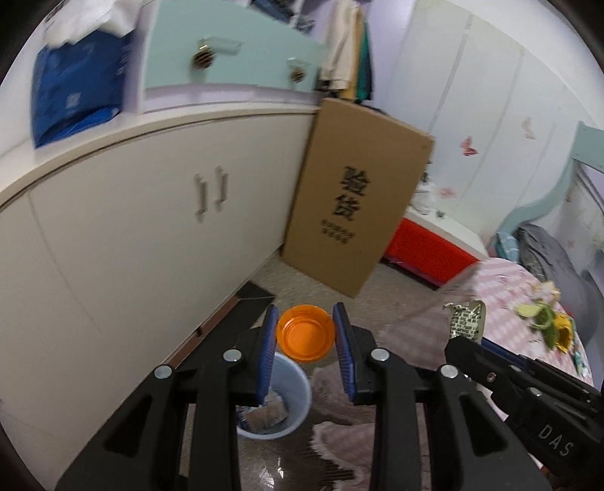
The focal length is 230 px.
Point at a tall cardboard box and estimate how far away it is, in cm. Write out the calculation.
Pixel: (355, 196)
Opposite edges: (299, 176), (401, 220)
Size in pixels = √((401 − 299)² + (220 − 176)²) = 111 px
Actual size ≈ 44.9 cm
Depth = focal length × actual size / size in pixels = 230 × 44.9 / 111 = 93.0 cm
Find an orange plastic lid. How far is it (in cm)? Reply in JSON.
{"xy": [305, 333], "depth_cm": 11.6}
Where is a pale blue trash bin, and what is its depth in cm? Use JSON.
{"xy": [289, 397], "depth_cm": 61.9}
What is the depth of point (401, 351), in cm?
31.5
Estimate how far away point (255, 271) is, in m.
1.107
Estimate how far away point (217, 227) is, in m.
0.614
